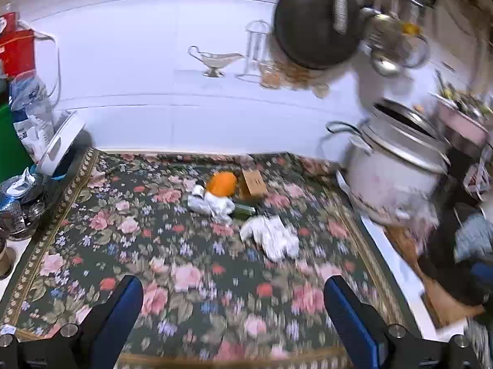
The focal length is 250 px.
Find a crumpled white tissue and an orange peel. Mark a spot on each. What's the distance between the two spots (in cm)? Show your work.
Crumpled white tissue: at (271, 236), depth ≈ 44.4 cm
Orange peel: at (221, 183), depth ≈ 56.5 cm
Difference across the image ≈ 14.1 cm
Depth difference = 56.5 − 44.4 = 12.1 cm
Distance = √(difference across the image² + depth difference²) = √(14.1² + 12.1²) = 18.6 cm
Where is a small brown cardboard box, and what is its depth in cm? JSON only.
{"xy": [254, 183], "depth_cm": 53.5}
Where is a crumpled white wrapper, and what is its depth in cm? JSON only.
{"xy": [209, 204], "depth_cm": 51.1}
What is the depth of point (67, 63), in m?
0.47
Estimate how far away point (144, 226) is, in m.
0.48
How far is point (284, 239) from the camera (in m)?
0.44
